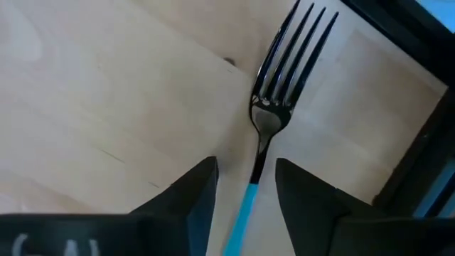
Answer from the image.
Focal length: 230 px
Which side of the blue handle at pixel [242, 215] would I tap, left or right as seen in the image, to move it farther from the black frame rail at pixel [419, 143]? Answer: right
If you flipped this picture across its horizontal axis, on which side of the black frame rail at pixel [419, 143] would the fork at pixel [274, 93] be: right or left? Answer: left
